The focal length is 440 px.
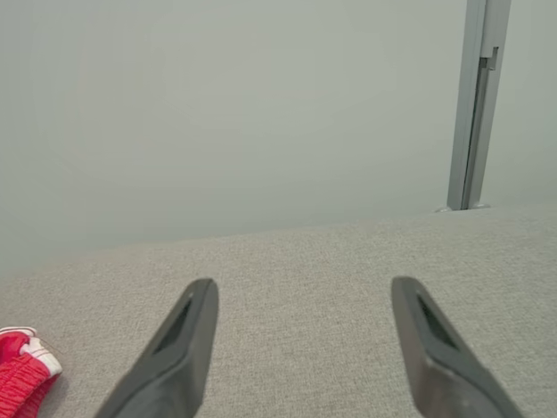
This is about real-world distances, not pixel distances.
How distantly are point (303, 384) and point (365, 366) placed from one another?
40 millimetres

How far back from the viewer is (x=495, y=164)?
748 millimetres

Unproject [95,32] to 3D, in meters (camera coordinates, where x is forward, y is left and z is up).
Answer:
(0.646, 0.249, 0.241)

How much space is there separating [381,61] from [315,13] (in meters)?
0.118

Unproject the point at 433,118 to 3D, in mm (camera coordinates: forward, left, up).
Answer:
(707, -252, 145)

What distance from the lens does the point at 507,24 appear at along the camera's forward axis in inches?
26.05

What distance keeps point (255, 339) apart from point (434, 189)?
55.9 centimetres

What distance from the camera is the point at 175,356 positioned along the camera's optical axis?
0.258 feet

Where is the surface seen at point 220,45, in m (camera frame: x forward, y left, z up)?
(0.659, 0.080, 0.230)

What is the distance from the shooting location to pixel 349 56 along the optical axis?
0.668 m

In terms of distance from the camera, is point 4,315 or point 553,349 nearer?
point 553,349

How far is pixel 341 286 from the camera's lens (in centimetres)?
34.0

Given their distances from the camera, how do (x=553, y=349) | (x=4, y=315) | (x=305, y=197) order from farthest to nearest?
(x=305, y=197) → (x=4, y=315) → (x=553, y=349)

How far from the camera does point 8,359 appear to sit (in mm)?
262

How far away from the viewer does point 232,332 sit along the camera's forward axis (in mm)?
302

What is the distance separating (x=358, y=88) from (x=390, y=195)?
7.44 inches

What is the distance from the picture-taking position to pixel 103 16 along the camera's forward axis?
25.16 inches

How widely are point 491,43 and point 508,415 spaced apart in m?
0.736

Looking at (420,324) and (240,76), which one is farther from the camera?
(240,76)

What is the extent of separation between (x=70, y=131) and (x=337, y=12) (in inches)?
16.94

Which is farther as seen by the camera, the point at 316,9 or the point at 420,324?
the point at 316,9

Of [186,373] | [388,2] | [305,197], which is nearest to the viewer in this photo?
[186,373]

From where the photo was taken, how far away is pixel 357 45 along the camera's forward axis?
0.661m
